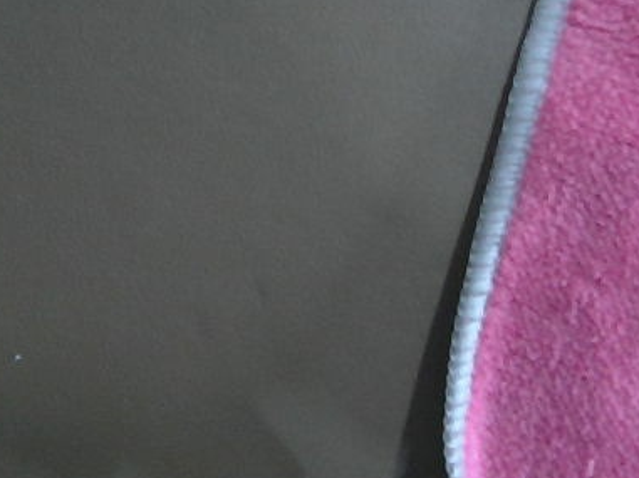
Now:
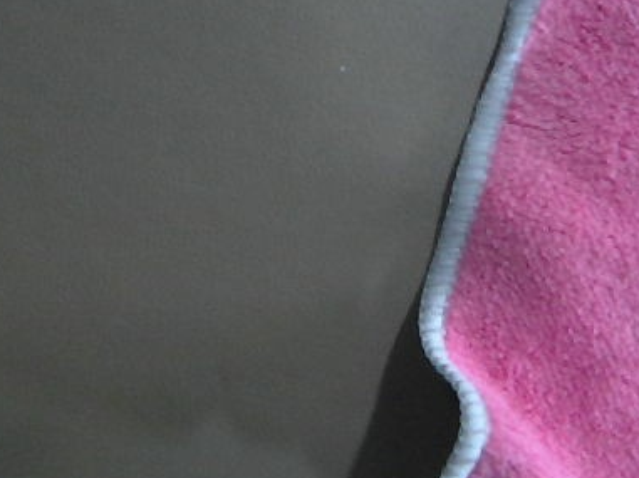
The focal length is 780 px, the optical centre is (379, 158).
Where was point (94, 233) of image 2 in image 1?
[120, 153]
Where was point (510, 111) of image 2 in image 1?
[572, 12]
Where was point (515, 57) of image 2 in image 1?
out of view
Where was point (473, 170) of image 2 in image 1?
[532, 79]
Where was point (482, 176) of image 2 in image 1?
[541, 86]
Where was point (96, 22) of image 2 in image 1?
out of view
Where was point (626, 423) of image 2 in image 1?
out of view
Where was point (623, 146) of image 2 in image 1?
out of view
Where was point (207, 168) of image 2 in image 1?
[239, 80]
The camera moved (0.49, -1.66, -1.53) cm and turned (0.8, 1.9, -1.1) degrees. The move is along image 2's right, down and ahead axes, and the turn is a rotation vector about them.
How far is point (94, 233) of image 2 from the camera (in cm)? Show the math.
In image 1: (120, 153)
Lens distortion: small
With the camera's turn undone = (120, 153) rotated by (-0.8, -1.9, 1.1) degrees = (91, 159)
Parallax in y = 159 - 233 = -74 px
Pixels from centre = 159 - 158 = 1 px
Depth = (focal length * move down - pixels from centre * move ahead) / parallax = (780 * (-1.66) - 1 * (-1.53)) / (-74) = (-1294.8 - (-1.53)) / (-74) = -1293.27 / (-74) = 17.5 cm
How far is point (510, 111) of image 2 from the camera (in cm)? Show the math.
In image 1: (572, 12)
Lens distortion: small
With the camera's turn undone = (572, 12) rotated by (-0.8, -1.9, 1.1) degrees = (547, 28)
Parallax in y = 28 - 111 = -83 px
Pixels from centre = 28 - 158 = -130 px
Depth = (focal length * move down - pixels from centre * move ahead) / parallax = (780 * (-1.66) - (-130) * (-1.53)) / (-83) = (-1294.8 - 198.9) / (-83) = -1493.7 / (-83) = 18.0 cm
